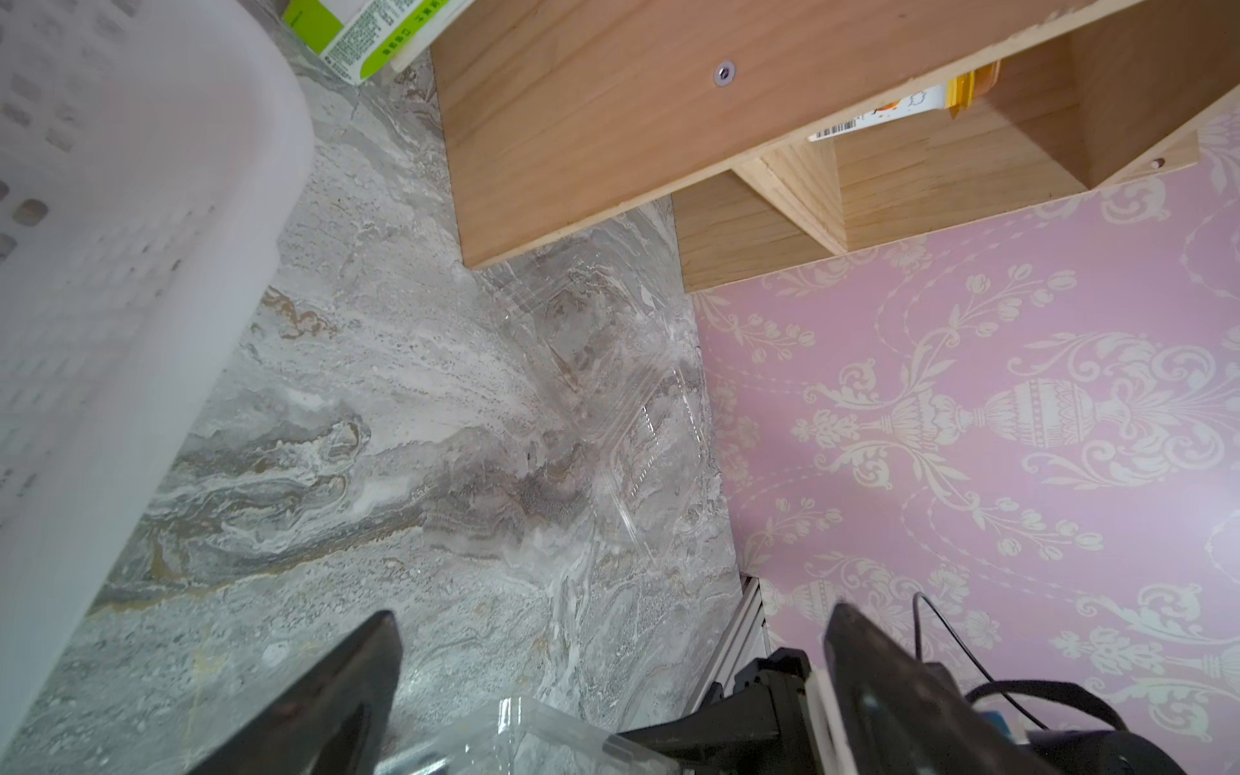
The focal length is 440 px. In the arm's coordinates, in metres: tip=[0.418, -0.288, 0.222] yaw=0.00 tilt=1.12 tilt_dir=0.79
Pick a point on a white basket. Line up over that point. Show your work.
White basket: pixel (135, 340)
Going straight down, the gripper lands at: (263, 552)
Offset right in the picture ≈ -0.068 m
Offset up in the picture ≈ 0.064 m
Picture right, in the arm's axes = (cos(yaw), sin(yaw)) = (cos(0.00), sin(0.00)) = (1.000, 0.000)
Picture up, in the arm's axes = (-sin(yaw), cos(yaw)) = (0.000, 1.000)
Move = offset right × picture right + offset up × picture up = -0.068 × (1.000, 0.000) + 0.064 × (0.000, 1.000) = (-0.068, 0.064) m
Target = tip + move = (0.418, -0.288) + (-0.068, 0.064) = (0.350, -0.224) m
Length of the move = √((-0.068)² + 0.064²) = 0.093 m
Lined up already (within 0.02 m)? 0.093 ≥ 0.02, so no
